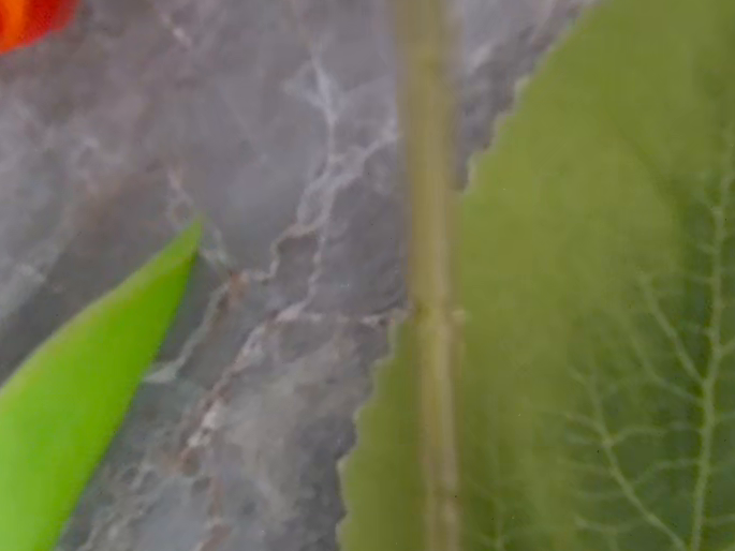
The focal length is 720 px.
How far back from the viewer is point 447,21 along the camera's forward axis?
3.23 inches

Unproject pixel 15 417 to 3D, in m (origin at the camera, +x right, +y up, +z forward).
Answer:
(-0.038, -0.015, 0.081)

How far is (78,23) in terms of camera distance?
89 millimetres

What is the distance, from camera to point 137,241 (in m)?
0.09

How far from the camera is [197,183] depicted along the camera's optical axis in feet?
0.29

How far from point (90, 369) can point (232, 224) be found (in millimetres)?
22

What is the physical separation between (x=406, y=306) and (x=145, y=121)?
3.6cm

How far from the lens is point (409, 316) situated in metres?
0.09

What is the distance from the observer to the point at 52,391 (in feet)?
0.27

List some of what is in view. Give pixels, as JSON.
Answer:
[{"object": "broad leaf", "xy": [715, 393]}, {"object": "ribbed stem", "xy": [430, 284]}]

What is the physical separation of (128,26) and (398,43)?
1.23 inches

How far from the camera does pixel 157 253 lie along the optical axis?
91 mm

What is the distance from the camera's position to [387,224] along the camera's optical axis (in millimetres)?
85

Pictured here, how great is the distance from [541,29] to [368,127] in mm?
21

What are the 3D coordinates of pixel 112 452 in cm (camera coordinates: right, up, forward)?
(-3.2, -2.2, 9.5)
